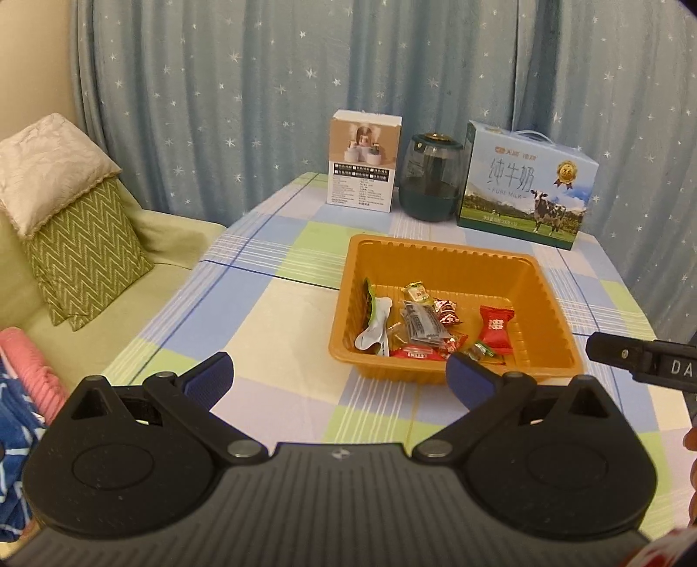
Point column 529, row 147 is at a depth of 0.493 metres.
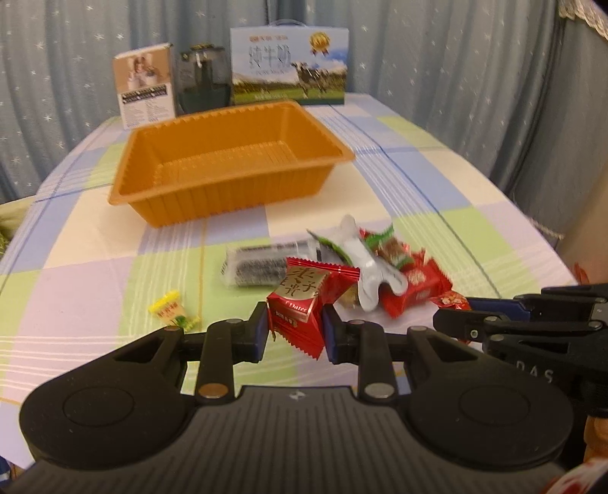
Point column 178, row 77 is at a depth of 0.531 metres.
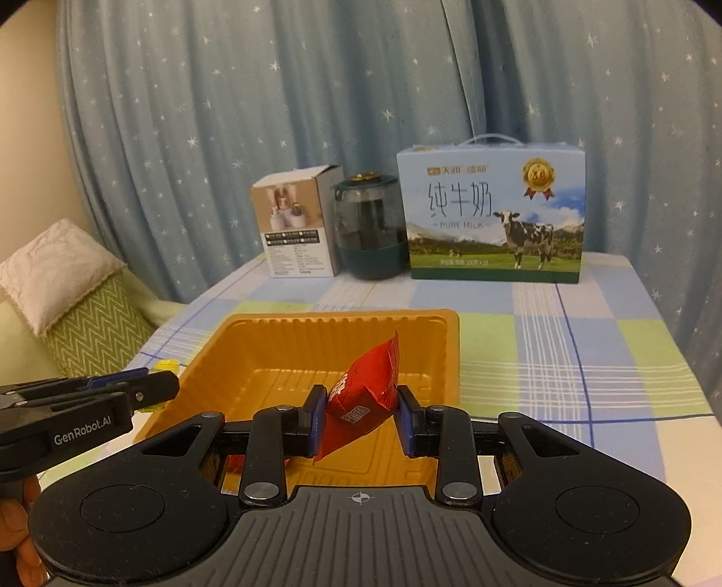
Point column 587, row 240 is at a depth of 0.559 metres.
